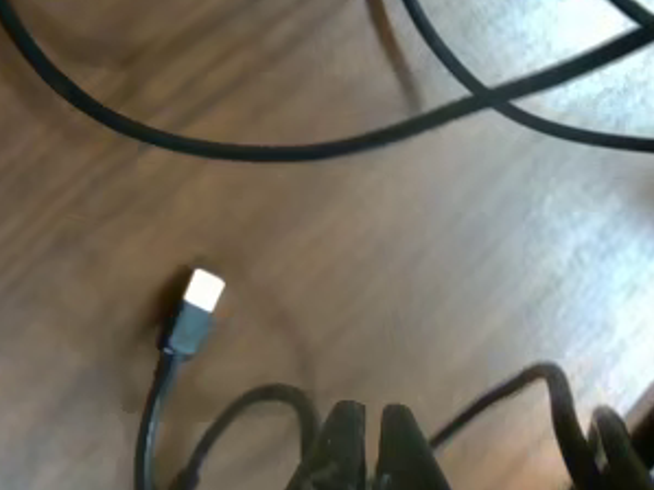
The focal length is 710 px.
Measured from the camera, the spot at x=294, y=248 is 29cm away.
The direct distance between the spot at x=130, y=486 and the spot at x=90, y=25 works out to 18cm.
The Euclidean distance from the spot at x=235, y=442 to the spot at x=158, y=7 measures 18cm.
The vector from the spot at x=462, y=68 to the spot at x=294, y=248 has a length of 10cm.
